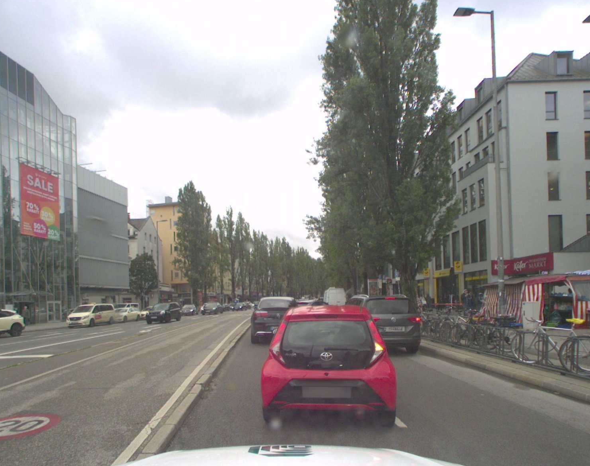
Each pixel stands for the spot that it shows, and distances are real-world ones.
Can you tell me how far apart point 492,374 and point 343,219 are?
25711 millimetres

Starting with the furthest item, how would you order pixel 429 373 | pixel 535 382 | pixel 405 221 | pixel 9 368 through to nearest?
pixel 405 221
pixel 9 368
pixel 429 373
pixel 535 382

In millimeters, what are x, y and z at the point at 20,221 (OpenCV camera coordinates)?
(-26146, -1065, 35892)

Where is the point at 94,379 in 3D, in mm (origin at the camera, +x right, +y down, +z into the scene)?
(-3734, 2675, 6636)

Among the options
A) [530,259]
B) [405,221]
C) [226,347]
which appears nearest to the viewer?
[226,347]

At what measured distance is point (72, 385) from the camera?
243 inches

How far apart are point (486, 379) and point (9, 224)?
41.0 m

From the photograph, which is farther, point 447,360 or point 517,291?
point 517,291

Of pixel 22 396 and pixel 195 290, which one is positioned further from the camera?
pixel 195 290

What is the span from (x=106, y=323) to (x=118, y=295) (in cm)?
3168

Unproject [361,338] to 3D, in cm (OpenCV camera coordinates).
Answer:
(172, 273, 993)

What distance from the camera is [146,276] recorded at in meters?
77.7

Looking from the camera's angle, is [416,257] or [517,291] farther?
[416,257]

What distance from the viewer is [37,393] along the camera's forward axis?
228 inches

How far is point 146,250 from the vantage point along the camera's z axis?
78.6m

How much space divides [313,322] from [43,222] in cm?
4228

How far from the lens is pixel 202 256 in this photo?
2913 inches

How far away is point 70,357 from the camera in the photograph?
9.77 meters

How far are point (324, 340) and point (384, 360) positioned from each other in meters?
4.46

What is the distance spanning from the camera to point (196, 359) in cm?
875

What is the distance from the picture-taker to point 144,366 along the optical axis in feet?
26.2

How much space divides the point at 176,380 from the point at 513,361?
7.05m

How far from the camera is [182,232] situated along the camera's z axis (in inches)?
2894
